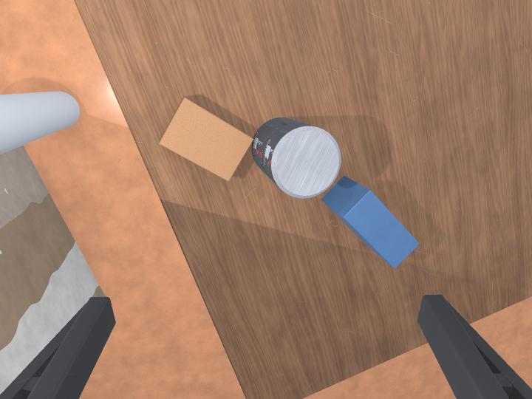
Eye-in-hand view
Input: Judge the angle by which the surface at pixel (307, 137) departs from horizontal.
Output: approximately 0°
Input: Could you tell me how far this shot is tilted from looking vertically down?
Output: approximately 22°
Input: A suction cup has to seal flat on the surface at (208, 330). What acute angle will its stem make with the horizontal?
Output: approximately 90°
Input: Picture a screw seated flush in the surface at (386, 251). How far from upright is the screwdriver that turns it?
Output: approximately 0°
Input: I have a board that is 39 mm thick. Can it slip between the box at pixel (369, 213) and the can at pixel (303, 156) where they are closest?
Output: yes
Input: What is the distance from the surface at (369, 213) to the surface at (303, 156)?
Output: approximately 132 mm
